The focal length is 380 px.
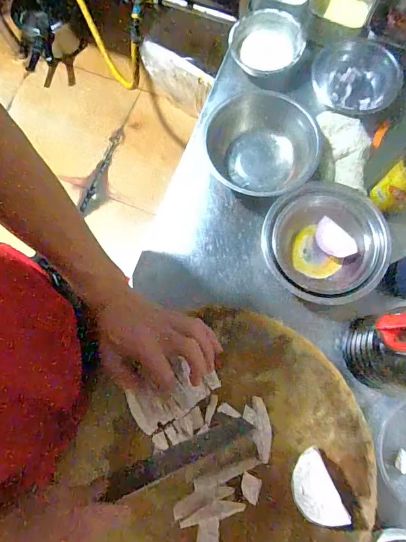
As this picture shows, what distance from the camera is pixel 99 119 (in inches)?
70.54

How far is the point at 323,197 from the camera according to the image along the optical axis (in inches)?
23.04

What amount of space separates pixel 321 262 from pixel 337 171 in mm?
162

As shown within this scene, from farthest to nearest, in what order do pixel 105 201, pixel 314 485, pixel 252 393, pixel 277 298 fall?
1. pixel 105 201
2. pixel 277 298
3. pixel 252 393
4. pixel 314 485

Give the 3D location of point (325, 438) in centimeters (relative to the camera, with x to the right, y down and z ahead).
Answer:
(15.4, 20.9, 46.9)

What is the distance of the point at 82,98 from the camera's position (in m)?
1.767

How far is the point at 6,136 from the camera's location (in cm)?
35.6

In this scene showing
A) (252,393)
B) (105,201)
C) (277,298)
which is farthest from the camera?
(105,201)

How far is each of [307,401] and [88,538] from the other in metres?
0.310

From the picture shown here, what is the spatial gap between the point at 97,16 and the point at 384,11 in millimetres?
973

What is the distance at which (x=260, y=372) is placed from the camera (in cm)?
48.7

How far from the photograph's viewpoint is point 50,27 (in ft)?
5.361

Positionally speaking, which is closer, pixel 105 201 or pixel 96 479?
pixel 96 479

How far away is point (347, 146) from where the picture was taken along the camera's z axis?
0.631 meters

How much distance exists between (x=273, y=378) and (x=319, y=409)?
0.223ft

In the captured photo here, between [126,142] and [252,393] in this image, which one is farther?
[126,142]

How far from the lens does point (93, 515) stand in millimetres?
446

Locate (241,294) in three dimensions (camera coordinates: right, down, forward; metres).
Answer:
(0.063, 0.038, 0.617)

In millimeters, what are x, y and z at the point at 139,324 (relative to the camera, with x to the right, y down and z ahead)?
(-76, 63, 449)

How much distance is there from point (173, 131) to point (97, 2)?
0.637m

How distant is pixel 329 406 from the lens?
1.559 feet

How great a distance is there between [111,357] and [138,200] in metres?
1.224

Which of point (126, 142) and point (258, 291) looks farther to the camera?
point (126, 142)
